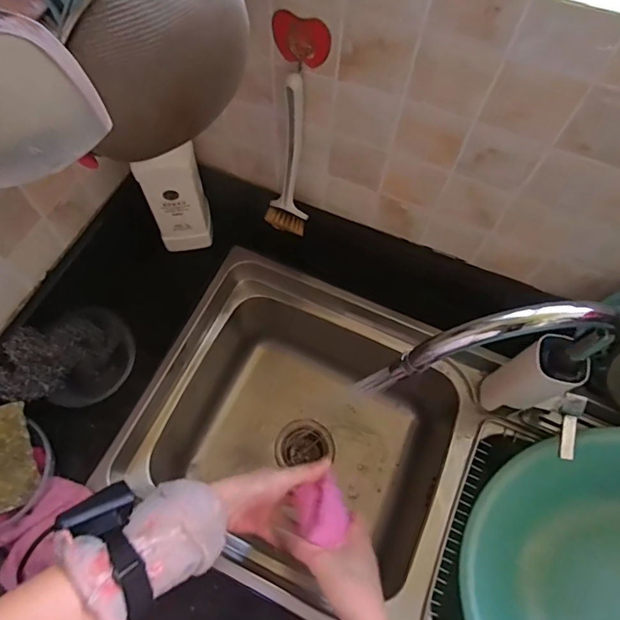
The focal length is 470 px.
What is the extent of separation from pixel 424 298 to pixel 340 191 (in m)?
0.300

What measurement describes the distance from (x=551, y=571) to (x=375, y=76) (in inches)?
25.83

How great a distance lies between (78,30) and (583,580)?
0.796 metres

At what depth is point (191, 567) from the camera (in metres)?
0.453

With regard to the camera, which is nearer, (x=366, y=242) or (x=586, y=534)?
(x=586, y=534)

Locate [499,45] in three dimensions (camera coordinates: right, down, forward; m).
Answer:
(0.158, -0.223, 0.400)

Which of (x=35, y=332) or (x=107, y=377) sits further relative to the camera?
(x=107, y=377)

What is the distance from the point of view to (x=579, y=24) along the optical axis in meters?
0.371

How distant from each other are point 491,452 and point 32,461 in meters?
0.629

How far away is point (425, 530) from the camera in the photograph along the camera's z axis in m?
0.672

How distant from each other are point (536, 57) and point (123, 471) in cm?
68.0

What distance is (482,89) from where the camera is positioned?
0.438 metres

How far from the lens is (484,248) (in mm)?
628

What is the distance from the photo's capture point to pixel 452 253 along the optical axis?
661 mm

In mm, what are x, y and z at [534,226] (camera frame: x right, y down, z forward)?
(261, -98, 564)

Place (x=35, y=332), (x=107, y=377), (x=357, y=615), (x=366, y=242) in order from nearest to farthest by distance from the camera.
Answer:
(x=357, y=615) < (x=35, y=332) < (x=107, y=377) < (x=366, y=242)

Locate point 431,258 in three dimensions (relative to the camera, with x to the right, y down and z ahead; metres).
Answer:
(0.212, -0.091, 0.844)

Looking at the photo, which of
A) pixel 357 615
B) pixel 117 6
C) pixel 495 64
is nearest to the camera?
pixel 117 6

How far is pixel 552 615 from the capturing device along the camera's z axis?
630mm

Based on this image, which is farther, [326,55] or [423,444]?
[423,444]

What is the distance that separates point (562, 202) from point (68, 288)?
645 millimetres

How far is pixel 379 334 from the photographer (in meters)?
0.837

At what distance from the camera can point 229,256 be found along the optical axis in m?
0.786
